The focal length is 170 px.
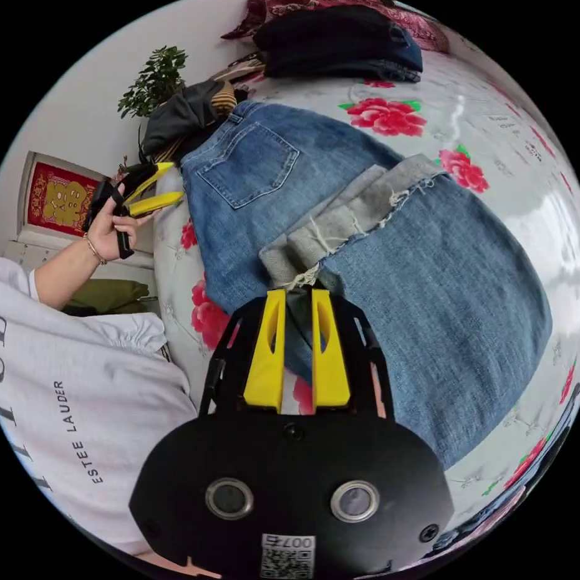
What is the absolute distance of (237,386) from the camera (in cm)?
6.3

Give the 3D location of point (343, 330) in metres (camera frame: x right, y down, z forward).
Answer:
(0.028, 0.021, 0.088)

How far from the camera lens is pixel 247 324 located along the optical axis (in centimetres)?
9.2

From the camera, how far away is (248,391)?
61 millimetres

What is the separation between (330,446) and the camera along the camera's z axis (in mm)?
38

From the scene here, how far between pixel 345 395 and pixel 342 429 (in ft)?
0.06

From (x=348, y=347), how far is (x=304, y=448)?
0.05 metres

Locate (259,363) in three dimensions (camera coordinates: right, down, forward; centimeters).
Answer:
(-1.3, 3.2, 7.2)

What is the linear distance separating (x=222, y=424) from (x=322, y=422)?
3.2cm

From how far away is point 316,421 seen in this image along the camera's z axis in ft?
0.15

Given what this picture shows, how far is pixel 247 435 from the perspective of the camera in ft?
0.14

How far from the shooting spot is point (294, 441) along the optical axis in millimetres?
40

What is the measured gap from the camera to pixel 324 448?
0.04 m

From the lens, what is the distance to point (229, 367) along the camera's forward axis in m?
0.07

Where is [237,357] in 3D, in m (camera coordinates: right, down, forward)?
(-0.024, 0.031, 0.074)

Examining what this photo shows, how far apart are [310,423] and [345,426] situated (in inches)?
0.44
